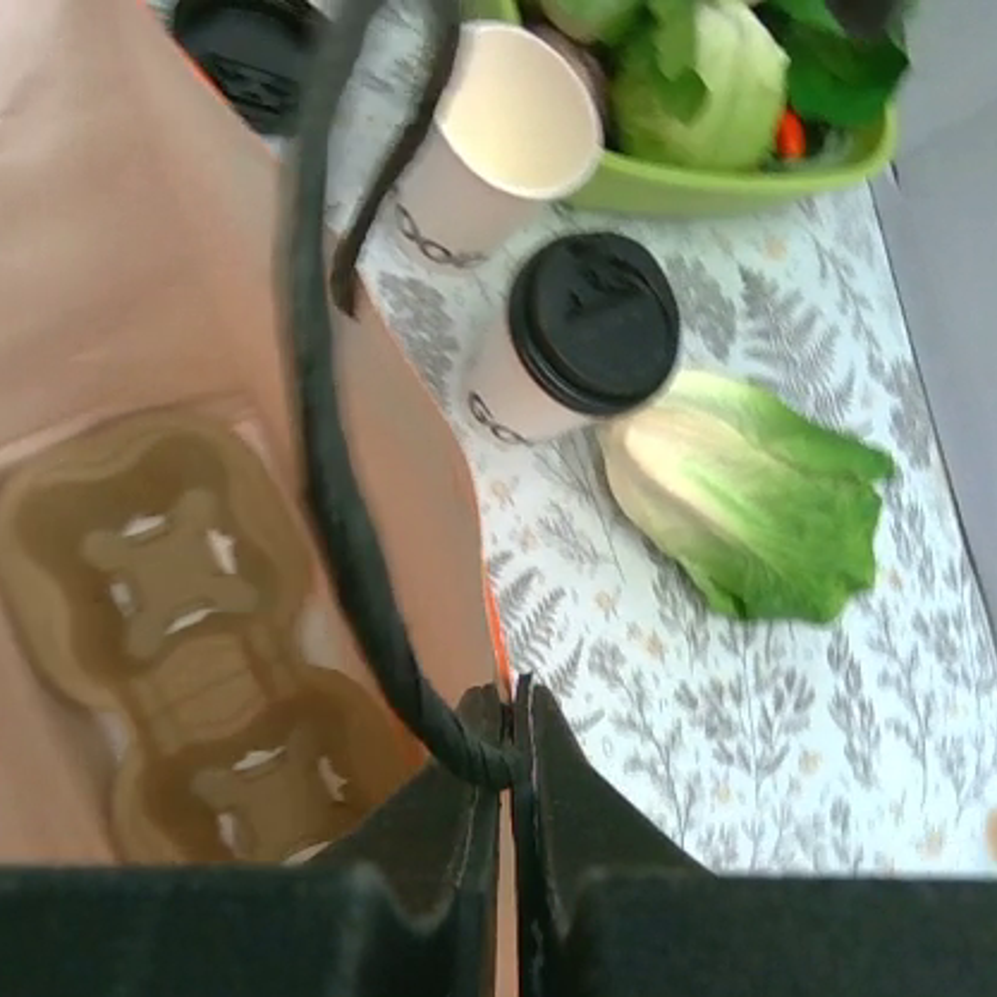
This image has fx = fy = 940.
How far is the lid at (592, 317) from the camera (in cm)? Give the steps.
Physical size ≈ 8.2 cm
Endpoints: (554, 241), (636, 404)
Size in the image = √((636 − 554)² + (404 − 241)²) = 182 px
Distance from the camera = focal length × physical size / size in the image = 940 × 8.2 / 182 = 42.4 cm
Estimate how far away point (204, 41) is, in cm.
48.9
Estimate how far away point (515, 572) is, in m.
0.53
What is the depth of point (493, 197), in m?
0.44
